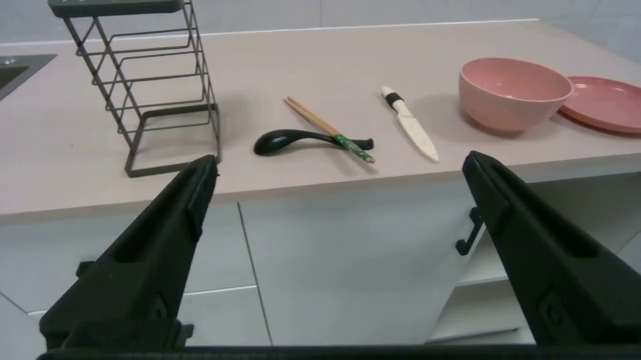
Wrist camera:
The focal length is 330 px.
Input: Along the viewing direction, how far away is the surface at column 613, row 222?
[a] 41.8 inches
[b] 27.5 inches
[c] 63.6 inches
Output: [b]
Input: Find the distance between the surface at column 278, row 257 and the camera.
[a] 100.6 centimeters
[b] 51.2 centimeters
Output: [b]
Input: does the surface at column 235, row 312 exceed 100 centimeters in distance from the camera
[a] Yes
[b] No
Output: [b]
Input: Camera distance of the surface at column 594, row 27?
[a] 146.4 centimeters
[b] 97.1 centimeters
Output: [b]
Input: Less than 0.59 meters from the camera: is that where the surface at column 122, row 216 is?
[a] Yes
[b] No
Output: [a]
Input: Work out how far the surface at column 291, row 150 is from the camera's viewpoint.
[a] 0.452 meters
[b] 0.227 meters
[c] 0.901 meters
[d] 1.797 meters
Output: [a]
